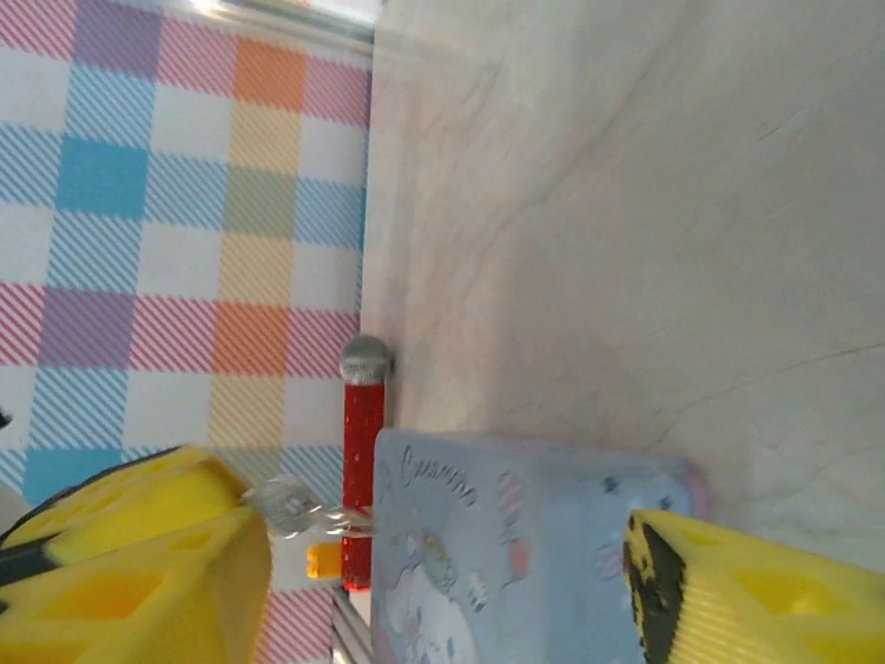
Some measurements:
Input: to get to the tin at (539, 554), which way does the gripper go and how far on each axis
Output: 0.030 m right, 0.063 m down, 0.053 m forward
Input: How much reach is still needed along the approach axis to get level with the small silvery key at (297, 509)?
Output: 0.036 m
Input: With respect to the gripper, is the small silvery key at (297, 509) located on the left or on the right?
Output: left
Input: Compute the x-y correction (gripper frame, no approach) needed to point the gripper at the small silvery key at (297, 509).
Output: 0.037 m left, 0.028 m down
